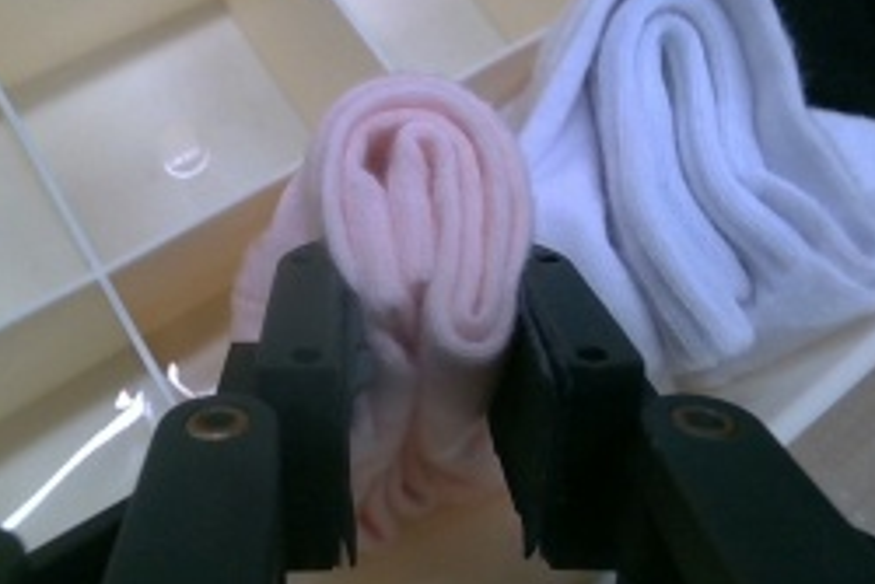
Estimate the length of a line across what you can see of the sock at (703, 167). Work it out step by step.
Real size ≈ 5.7 cm
Endpoints: (572, 7), (834, 326)
Size in the image = √((834 − 572)² + (326 − 7)²) = 413 px
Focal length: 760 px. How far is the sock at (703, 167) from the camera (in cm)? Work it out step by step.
Distance = focal length × real size ÷ size in the image = 760 × 5.7 ÷ 413 = 10.5 cm
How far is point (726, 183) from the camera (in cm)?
10.6
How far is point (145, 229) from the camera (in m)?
0.160
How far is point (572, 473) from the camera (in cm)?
7.5
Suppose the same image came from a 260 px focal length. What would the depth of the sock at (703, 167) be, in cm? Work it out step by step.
Distance = focal length × real size ÷ size in the image = 260 × 5.7 ÷ 413 = 3.6 cm
